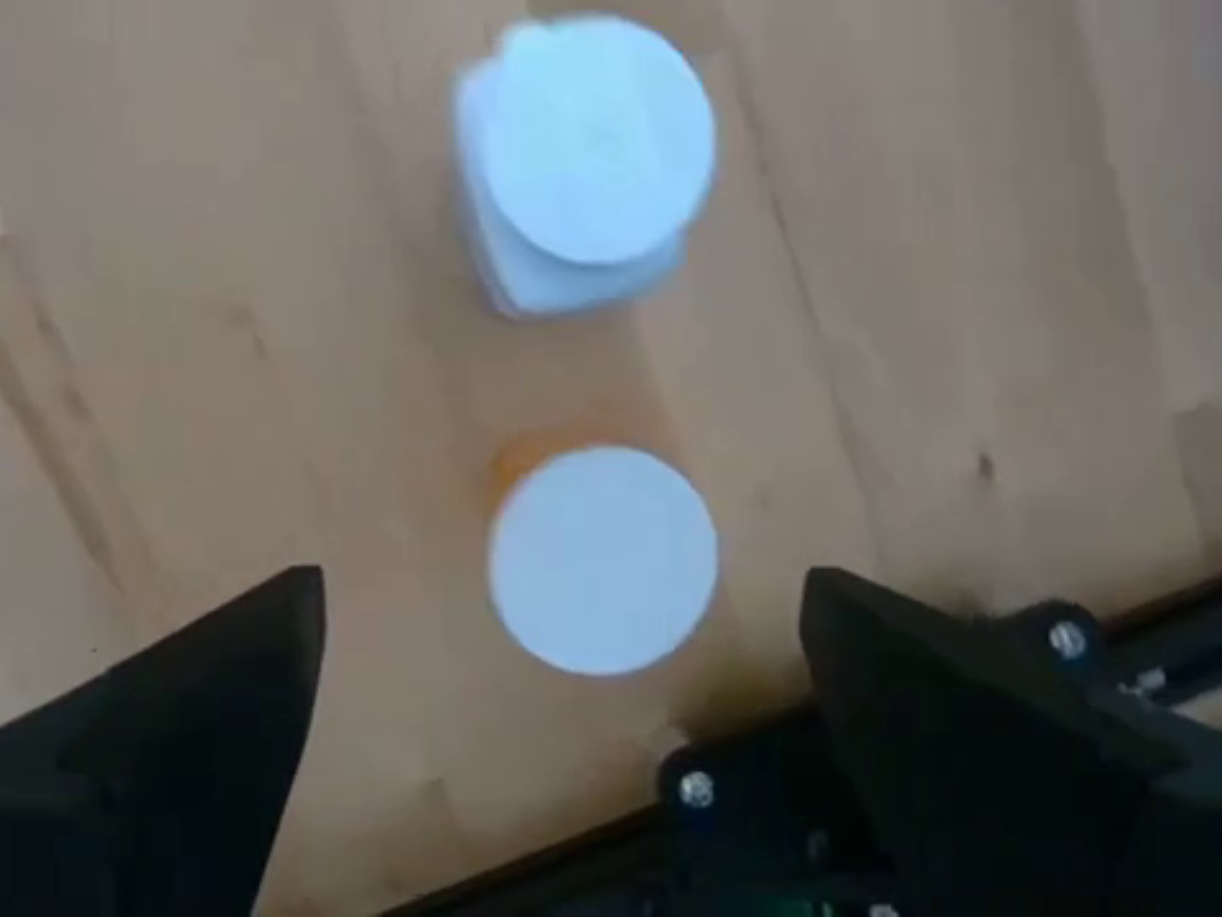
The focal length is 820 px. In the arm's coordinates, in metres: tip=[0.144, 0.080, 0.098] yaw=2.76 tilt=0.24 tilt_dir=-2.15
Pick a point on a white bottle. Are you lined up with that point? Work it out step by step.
White bottle: at (584, 156)
Going straight down, the gripper lands at: (546, 520)
Gap right in the image: about 0.003 m
Gap up in the image: about 0.062 m
Image right, in the arm's axes = (cos(yaw), sin(yaw)) = (cos(2.76), sin(2.76)) = (-0.928, 0.372)
Image up, in the arm's axes = (-sin(yaw), cos(yaw)) = (-0.372, -0.928)
Move = gap right * image right + gap up * image up = 0.003 * (-0.928, 0.372) + 0.062 * (-0.372, -0.928) = (-0.026, -0.056) m
Goal = tip + move = (0.144, 0.080) + (-0.026, -0.056) = (0.118, 0.024) m
Length of the move = sqrt((-0.026)^2 + (-0.056)^2) = 0.062 m
Lined up (within 0.02 m)? 0.062 >= 0.02, so no
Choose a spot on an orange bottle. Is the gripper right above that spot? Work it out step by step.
Orange bottle: at (604, 559)
Going straight down, the gripper lands at: (546, 520)
Gap right in the image: about 0.011 m
Gap up in the image: about -0.009 m
Image right, in the arm's axes = (cos(yaw), sin(yaw)) = (cos(2.76), sin(2.76)) = (-0.928, 0.372)
Image up, in the arm's axes = (-sin(yaw), cos(yaw)) = (-0.372, -0.928)
Move = gap right * image right + gap up * image up = 0.011 * (-0.928, 0.372) + (-0.009) * (-0.372, -0.928) = (-0.007, 0.012) m
Goal = tip + move = (0.144, 0.080) + (-0.007, 0.012) = (0.137, 0.092) m
Length of the move = sqrt((-0.007)^2 + 0.012^2) = 0.014 m
Lined up (within 0.02 m)? 0.014 < 0.02, so yes
